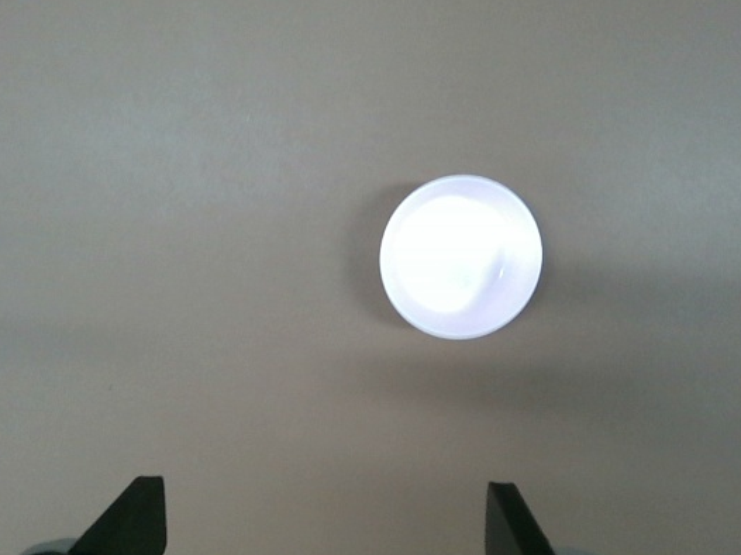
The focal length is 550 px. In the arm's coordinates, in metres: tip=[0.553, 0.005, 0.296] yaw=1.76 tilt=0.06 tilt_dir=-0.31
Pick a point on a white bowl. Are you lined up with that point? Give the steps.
White bowl: at (461, 242)
Going straight down, the gripper lands at: (358, 331)
Error right in the image ~ 0.084 m
Error up in the image ~ 0.072 m
Image right, in the arm's axes = (cos(yaw), sin(yaw)) = (cos(1.76), sin(1.76)) = (-0.188, 0.982)
Image up, in the arm's axes = (-sin(yaw), cos(yaw)) = (-0.982, -0.188)
Move = error right * image right + error up * image up = 0.084 * (-0.188, 0.982) + 0.072 * (-0.982, -0.188) = (-0.086, 0.069) m
Target = tip + move = (0.553, 0.005) + (-0.086, 0.069) = (0.467, 0.074) m
Distance to move = sqrt((-0.086)**2 + 0.069**2) = 0.110 m
Lined up (within 0.02 m)? 0.110 >= 0.02, so no
